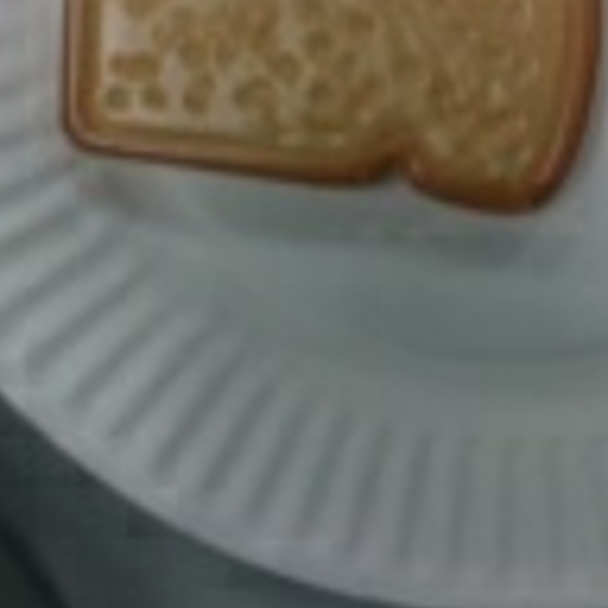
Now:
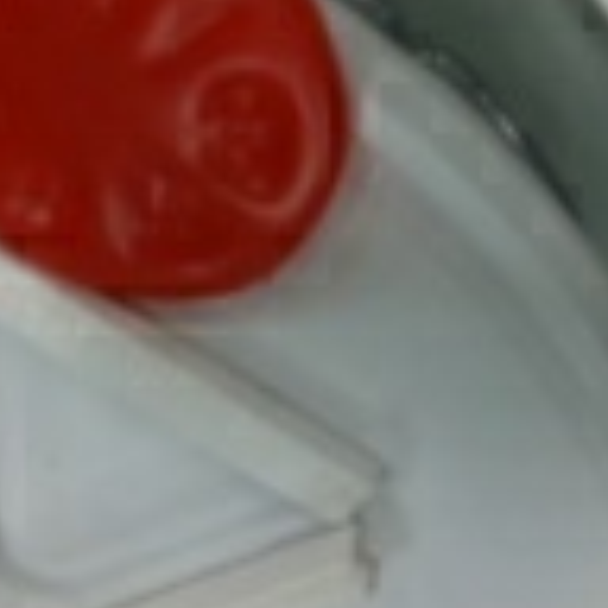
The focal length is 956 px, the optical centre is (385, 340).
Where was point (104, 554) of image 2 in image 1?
out of view
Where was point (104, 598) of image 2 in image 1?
out of view
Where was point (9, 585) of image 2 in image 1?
out of view
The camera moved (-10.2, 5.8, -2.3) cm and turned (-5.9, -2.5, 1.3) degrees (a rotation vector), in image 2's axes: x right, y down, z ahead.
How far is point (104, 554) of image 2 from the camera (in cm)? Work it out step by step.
In image 1: out of view, so can't triangulate
Estimated depth ≈ 16.7 cm
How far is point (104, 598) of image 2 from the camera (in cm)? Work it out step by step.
In image 1: out of view, so can't triangulate
Estimated depth ≈ 16.7 cm
